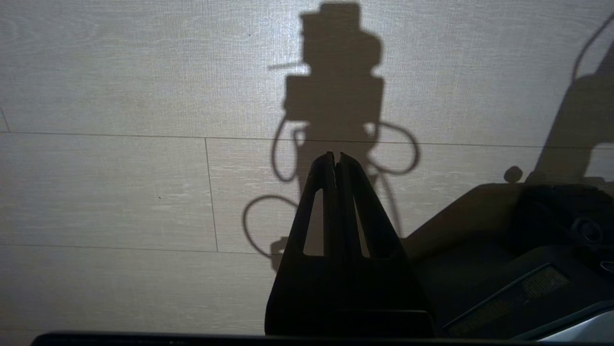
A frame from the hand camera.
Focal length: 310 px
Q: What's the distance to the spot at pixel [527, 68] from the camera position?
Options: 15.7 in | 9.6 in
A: 15.7 in
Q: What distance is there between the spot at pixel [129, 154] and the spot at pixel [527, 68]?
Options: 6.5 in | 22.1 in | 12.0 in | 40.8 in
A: 22.1 in
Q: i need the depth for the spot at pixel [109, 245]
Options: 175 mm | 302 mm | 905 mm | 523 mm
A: 523 mm
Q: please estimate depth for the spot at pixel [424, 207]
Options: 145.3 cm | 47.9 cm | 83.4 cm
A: 47.9 cm
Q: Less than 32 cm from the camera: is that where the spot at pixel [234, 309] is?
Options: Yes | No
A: No
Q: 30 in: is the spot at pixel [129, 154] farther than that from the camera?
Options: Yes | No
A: No
